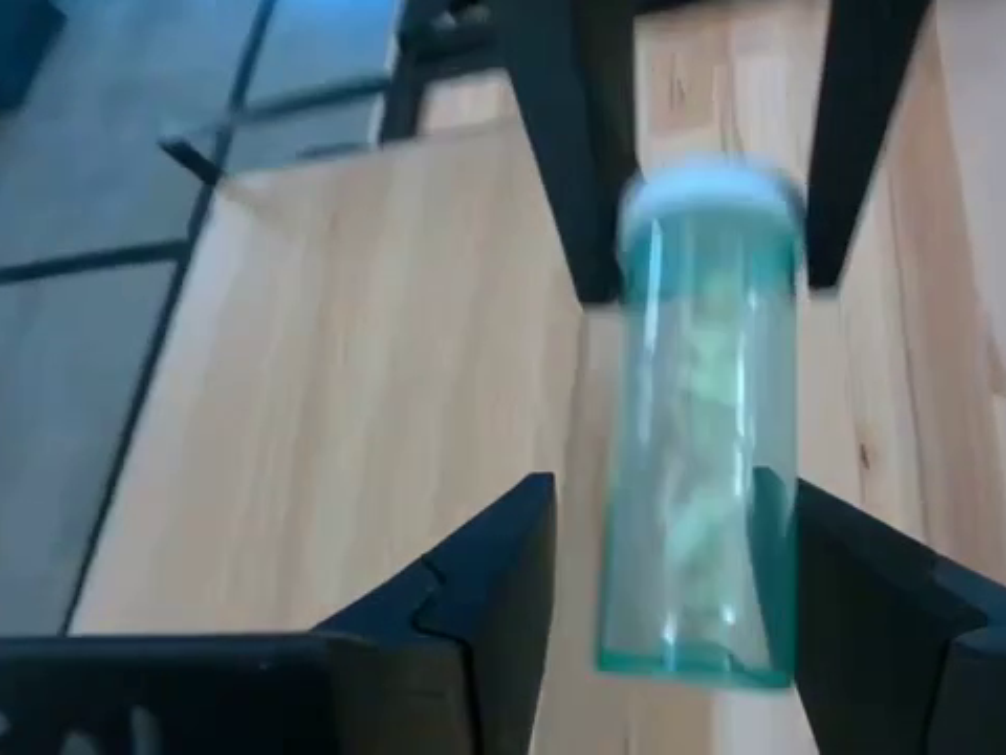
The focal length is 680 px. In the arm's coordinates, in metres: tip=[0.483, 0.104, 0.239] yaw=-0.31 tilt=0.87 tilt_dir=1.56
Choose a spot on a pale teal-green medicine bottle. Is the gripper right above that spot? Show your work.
Pale teal-green medicine bottle: at (698, 531)
Going straight down, the gripper lands at: (654, 502)
Offset right in the picture ≈ 0.012 m
Offset up in the picture ≈ -0.012 m
Picture right, in the arm's axes = (cos(yaw), sin(yaw)) = (cos(-0.31), sin(-0.31)) = (0.952, -0.305)
Picture up, in the arm's axes = (-sin(yaw), cos(yaw)) = (0.305, 0.952)
Move = offset right × picture right + offset up × picture up = 0.012 × (0.952, -0.305) + (-0.012) × (0.305, 0.952) = (0.008, -0.015) m
New position = tip + move = (0.483, 0.104) + (0.008, -0.015) = (0.491, 0.089) m
Length of the move = √(0.008² + (-0.015)²) = 0.017 m
Lined up (within 0.02 m)? 0.017 < 0.02, so yes
